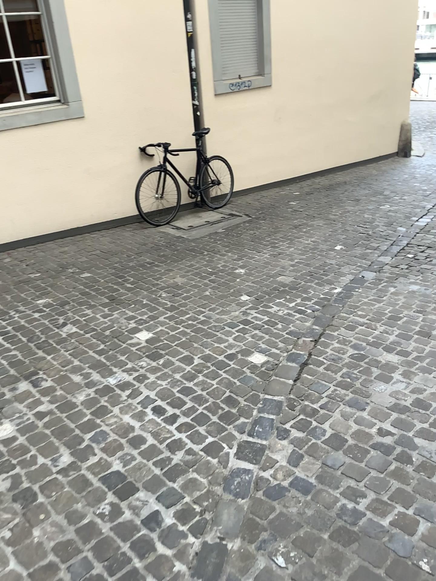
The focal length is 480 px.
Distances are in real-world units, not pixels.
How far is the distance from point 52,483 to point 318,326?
192 cm

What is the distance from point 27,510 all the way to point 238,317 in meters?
1.86

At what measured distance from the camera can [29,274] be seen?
13.9 ft

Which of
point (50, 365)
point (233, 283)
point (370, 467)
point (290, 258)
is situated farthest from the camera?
point (290, 258)

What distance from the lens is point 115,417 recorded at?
241 cm

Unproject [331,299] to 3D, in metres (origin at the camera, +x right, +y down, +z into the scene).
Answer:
(0.87, 0.12, 3.66)

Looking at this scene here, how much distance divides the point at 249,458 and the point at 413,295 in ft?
7.07

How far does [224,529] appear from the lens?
5.86ft

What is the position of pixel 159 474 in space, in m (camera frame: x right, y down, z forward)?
(-0.25, 0.81, 2.06)

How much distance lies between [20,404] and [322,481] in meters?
1.57

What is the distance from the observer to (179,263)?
4.48 meters

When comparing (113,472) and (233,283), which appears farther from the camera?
(233,283)

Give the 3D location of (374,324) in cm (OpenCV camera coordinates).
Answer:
(106, 27, 325)

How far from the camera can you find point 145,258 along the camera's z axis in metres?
4.60

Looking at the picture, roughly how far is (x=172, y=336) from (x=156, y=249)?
1836 millimetres

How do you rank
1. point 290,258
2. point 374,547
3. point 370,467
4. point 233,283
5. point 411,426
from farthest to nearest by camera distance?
point 290,258
point 233,283
point 411,426
point 370,467
point 374,547

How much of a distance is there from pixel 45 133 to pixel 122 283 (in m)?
2.00

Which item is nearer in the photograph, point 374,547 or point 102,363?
point 374,547

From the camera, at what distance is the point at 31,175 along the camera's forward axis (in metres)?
4.91

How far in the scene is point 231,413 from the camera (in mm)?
2420

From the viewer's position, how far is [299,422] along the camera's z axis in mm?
2322

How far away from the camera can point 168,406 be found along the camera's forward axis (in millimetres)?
2484

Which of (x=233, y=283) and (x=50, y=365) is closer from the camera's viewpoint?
(x=50, y=365)
